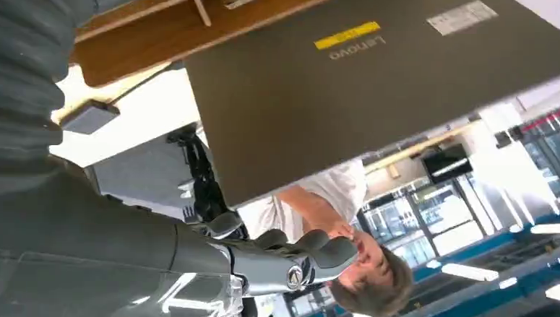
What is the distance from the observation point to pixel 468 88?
0.919ft

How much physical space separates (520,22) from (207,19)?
311mm

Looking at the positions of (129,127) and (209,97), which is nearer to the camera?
(209,97)

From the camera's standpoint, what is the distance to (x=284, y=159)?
26.9 cm

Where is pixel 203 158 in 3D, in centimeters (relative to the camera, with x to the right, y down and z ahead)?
(-53.4, 0.0, 217.1)

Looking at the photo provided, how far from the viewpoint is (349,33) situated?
0.340 metres

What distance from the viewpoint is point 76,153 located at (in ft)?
1.765

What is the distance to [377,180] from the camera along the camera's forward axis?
297.2 cm

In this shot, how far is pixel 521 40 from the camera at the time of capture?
30.1 centimetres

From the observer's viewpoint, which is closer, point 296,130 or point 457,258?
point 296,130

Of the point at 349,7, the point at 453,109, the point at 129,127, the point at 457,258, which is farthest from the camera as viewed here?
the point at 457,258

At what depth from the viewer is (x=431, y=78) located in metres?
0.292

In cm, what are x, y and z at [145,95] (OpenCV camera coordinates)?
(-20.3, -9.5, 46.7)

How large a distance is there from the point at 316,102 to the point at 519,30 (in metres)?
0.214

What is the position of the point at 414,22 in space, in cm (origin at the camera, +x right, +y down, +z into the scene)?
(14.4, -14.6, 33.5)

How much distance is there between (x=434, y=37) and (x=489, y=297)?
454.7cm

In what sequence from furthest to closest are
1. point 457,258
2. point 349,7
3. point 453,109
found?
1. point 457,258
2. point 349,7
3. point 453,109

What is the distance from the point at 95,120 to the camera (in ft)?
1.494

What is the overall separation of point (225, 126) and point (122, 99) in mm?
245

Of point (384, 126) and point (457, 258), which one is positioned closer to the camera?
point (384, 126)

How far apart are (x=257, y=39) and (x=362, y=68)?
127 millimetres

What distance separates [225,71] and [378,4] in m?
0.192

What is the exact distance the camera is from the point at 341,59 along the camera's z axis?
12.66 inches
